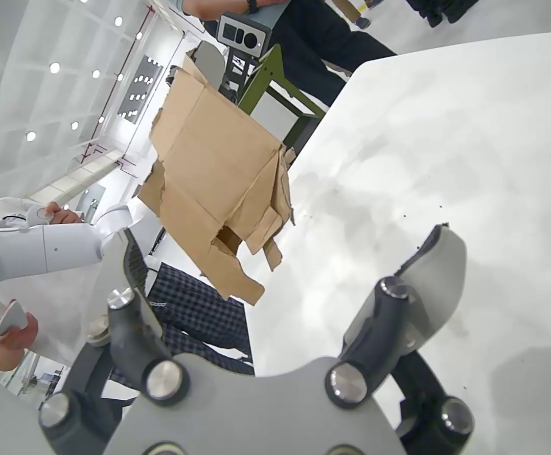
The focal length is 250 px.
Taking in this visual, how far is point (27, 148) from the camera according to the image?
13.153 ft

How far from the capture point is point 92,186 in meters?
5.225

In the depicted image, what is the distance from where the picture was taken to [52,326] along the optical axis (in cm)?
55.9

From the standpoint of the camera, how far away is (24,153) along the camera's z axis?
3996 mm

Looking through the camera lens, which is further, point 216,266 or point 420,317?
point 216,266

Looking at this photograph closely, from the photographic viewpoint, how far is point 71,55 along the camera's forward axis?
3885mm

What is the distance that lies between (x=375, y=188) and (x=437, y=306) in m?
0.311

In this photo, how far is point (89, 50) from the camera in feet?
13.759

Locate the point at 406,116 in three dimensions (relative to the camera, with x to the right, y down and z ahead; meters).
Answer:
(0.198, -0.169, 0.356)

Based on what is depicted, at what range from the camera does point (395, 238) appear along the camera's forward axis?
298 millimetres

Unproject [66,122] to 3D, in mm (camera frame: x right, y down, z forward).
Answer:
(-4412, -2188, 4628)

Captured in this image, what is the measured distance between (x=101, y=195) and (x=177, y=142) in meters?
6.449

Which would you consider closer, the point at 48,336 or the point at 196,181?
the point at 196,181

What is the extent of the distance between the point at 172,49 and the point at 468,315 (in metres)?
7.445

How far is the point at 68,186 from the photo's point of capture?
194.21 inches

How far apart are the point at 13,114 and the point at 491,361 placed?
580.6cm

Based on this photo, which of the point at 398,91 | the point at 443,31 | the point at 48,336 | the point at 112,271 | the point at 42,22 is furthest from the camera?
the point at 42,22

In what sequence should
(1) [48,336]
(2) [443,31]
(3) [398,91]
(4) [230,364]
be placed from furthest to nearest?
1. (2) [443,31]
2. (4) [230,364]
3. (1) [48,336]
4. (3) [398,91]

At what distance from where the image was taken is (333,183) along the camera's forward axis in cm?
45.3

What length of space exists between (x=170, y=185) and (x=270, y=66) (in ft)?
2.290

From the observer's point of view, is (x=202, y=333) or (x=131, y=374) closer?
(x=131, y=374)

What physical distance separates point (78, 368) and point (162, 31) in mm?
7623

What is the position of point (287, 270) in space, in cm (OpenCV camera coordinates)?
(2.1, 8.0, 47.3)
